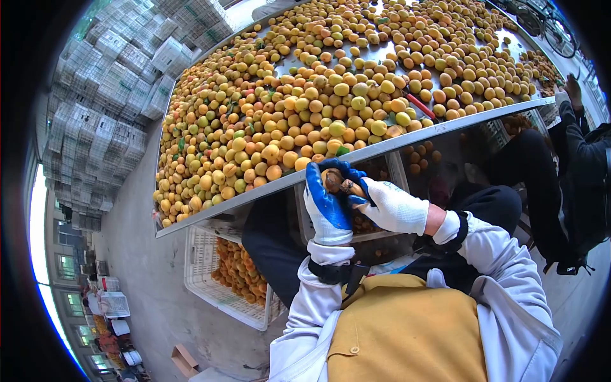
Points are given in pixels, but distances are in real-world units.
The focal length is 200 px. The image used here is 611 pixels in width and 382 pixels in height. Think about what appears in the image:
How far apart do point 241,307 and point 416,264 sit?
0.75m

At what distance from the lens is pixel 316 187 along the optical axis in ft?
1.04

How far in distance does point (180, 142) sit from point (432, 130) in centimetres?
88.6

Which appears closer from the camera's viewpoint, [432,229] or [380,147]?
[432,229]

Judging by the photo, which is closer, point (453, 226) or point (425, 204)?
point (453, 226)

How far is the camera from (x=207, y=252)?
897 millimetres

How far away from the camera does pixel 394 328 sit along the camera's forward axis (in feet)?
0.69

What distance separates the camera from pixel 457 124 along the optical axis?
374mm

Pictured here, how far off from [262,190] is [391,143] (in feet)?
1.11

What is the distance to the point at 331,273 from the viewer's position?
0.31m

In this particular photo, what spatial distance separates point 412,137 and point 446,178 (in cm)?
47.3

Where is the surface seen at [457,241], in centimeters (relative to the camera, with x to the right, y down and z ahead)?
(21.8, 7.9, 25.1)

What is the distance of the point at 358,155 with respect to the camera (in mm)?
436

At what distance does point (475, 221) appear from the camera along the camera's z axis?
0.25 meters

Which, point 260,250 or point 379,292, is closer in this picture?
point 379,292

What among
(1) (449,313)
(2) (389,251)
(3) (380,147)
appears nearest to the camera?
(1) (449,313)

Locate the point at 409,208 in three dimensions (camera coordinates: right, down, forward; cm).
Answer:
(13.4, 2.3, 27.6)

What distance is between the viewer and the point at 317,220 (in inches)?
12.52

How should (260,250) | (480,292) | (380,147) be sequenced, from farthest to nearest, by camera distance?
(260,250) → (380,147) → (480,292)

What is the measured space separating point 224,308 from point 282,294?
409mm

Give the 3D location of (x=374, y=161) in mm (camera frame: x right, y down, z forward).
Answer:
(248, -145, 884)

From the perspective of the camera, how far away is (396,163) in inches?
23.38

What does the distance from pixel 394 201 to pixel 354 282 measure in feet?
0.53
